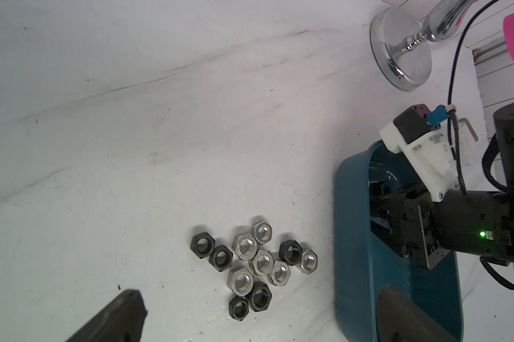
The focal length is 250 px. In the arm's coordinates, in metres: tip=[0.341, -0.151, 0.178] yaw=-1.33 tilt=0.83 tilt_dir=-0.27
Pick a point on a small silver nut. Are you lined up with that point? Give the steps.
Small silver nut: pixel (241, 281)
Going straight down, the gripper lands at: (169, 251)
Error right in the image ~ 0.075 m
Error up in the image ~ -0.031 m
Image right, in the arm's axes = (cos(yaw), sin(yaw)) = (cos(-1.33), sin(-1.33)) = (0.238, -0.971)
Image up, in the arm's axes = (-sin(yaw), cos(yaw)) = (0.971, 0.238)
Move = error right * image right + error up * image up = 0.075 * (0.238, -0.971) + (-0.031) * (0.971, 0.238) = (-0.012, -0.080) m
Goal = tip + move = (0.341, -0.151) + (-0.012, -0.080) = (0.329, -0.231) m
Length of the move = sqrt((-0.012)**2 + (-0.080)**2) = 0.081 m
Lined up (within 0.02 m)? 0.081 >= 0.02, so no
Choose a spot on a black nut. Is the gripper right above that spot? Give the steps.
Black nut: pixel (290, 247)
Going straight down, the gripper lands at: (169, 251)
Error right in the image ~ 0.138 m
Error up in the image ~ -0.002 m
Image right, in the arm's axes = (cos(yaw), sin(yaw)) = (cos(-1.33), sin(-1.33)) = (0.238, -0.971)
Image up, in the arm's axes = (-sin(yaw), cos(yaw)) = (0.971, 0.238)
Move = error right * image right + error up * image up = 0.138 * (0.238, -0.971) + (-0.002) * (0.971, 0.238) = (0.031, -0.134) m
Goal = tip + move = (0.341, -0.151) + (0.031, -0.134) = (0.372, -0.285) m
Length of the move = sqrt(0.031**2 + (-0.134)**2) = 0.138 m
Lined up (within 0.02 m)? 0.138 >= 0.02, so no
